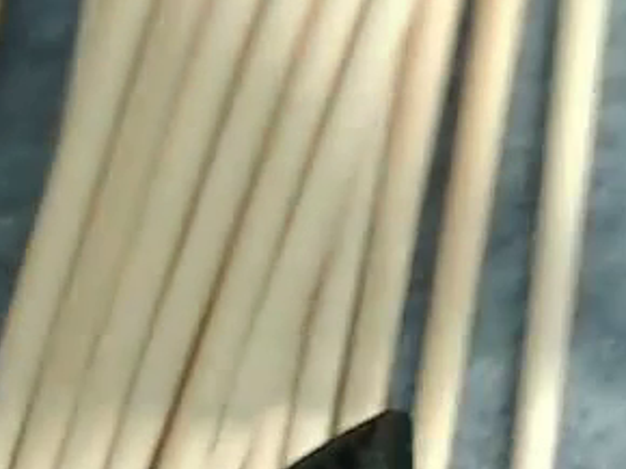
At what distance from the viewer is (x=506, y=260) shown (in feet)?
0.43

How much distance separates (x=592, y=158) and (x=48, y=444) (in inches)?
3.21

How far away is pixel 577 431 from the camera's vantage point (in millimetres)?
133

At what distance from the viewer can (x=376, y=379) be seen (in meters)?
0.13

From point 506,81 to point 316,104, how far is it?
2.5 centimetres

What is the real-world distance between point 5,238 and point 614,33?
0.09 metres

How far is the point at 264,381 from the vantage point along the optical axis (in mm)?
127

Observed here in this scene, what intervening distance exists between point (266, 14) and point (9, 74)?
3.6 centimetres

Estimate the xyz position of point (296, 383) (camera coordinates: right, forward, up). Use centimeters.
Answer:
(-0.2, 12.8, -1.9)

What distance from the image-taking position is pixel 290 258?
125mm

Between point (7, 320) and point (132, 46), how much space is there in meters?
0.04

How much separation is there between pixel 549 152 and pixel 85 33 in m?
0.06

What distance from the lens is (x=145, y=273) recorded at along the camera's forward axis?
0.13 m

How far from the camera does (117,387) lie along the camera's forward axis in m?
0.13

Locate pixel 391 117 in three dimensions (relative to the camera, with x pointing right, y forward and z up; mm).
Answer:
(10, 126, 15)

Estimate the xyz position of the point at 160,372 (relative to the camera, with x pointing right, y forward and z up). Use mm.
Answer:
(-19, 128, -18)

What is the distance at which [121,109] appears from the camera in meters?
0.13

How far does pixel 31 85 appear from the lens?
0.14 metres
